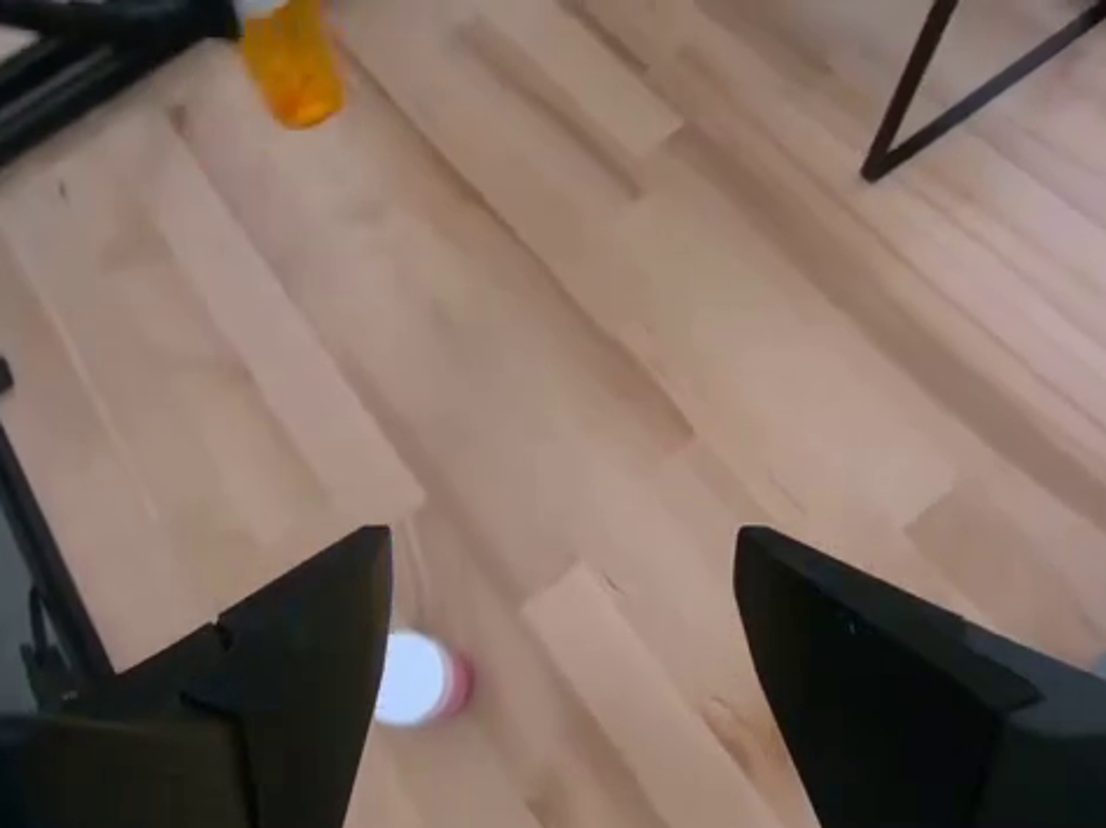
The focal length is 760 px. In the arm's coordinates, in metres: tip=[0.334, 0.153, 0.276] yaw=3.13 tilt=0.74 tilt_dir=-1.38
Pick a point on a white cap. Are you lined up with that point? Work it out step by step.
White cap: at (416, 668)
Where the gripper would land, going straight down: (626, 665)
Error right in the picture ≈ -0.085 m
Error up in the picture ≈ -0.005 m
Picture right, in the arm's axes = (cos(yaw), sin(yaw)) = (cos(3.13), sin(3.13)) = (-1.000, 0.012)
Picture up, in the arm's axes = (-sin(yaw), cos(yaw)) = (-0.012, -1.000)
Move = error right × picture right + error up × picture up = -0.085 × (-1.000, 0.012) + (-0.005) × (-0.012, -1.000) = (0.085, 0.004) m
Target = tip + move = (0.334, 0.153) + (0.085, 0.004) = (0.419, 0.157) m
Length of the move = √(0.085² + 0.004²) = 0.085 m
Lined up (within 0.02 m)? 0.085 ≥ 0.02, so no
